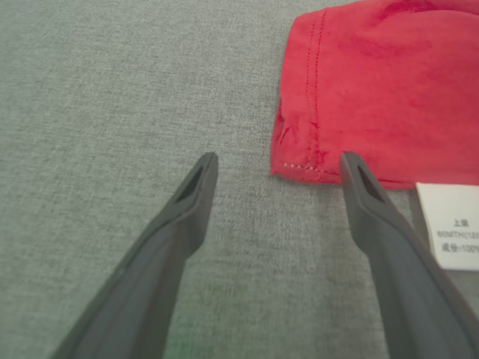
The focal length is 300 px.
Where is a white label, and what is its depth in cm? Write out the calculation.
Pixel: (456, 204)
Endpoints: (451, 184), (470, 270)
Size in the image = √((470 − 451)² + (270 − 184)²) = 88 px
Actual size ≈ 3.2 cm
Depth = focal length × actual size ÷ size in the image = 300 × 3.2 ÷ 88 = 10.9 cm
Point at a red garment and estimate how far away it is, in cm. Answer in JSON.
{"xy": [436, 83], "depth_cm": 14.6}
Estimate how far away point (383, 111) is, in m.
0.138
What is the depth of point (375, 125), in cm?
13.4
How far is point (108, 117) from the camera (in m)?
0.128
